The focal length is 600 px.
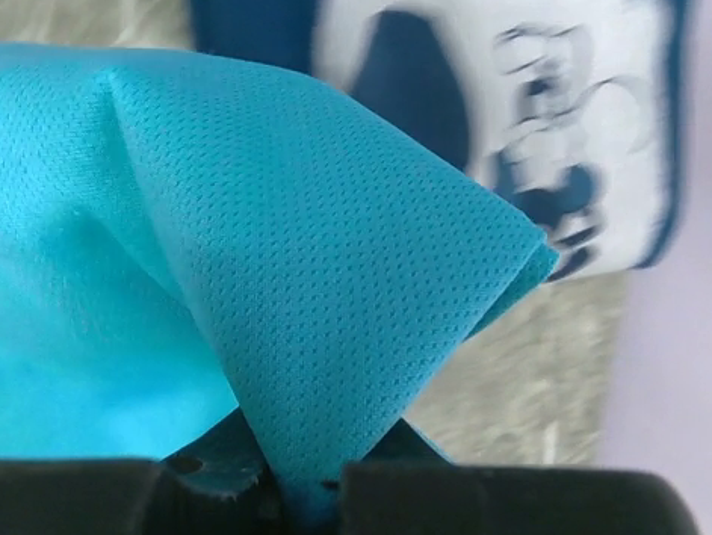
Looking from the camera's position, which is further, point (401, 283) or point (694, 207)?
point (694, 207)

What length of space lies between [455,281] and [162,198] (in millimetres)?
54

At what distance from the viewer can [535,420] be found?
342mm

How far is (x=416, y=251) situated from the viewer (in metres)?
0.10

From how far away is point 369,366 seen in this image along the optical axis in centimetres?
8.8

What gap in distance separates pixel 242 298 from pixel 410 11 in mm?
143

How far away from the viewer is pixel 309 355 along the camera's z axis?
8.9cm

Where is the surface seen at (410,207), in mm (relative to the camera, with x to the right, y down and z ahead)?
(9, -10, 100)

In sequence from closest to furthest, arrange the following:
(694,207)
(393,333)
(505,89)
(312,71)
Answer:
(393,333)
(312,71)
(505,89)
(694,207)

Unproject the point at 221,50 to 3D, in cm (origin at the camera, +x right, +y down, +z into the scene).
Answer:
(-4.4, -7.0, 19.3)

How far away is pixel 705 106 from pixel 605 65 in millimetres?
101

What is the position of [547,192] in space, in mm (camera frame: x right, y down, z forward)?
(77, -30, 241)

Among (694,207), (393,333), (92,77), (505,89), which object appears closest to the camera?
(393,333)

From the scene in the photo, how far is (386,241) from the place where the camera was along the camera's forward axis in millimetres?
96

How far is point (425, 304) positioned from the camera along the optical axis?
92 mm

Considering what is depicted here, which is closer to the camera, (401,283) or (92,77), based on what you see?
(401,283)

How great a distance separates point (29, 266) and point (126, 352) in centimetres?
3.1

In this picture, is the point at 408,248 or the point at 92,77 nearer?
the point at 408,248

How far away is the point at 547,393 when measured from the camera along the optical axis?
1.113 feet

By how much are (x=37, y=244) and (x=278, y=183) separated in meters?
0.07

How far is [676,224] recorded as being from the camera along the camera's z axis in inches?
11.47

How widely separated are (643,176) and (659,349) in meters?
0.13

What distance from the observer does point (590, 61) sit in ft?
0.81
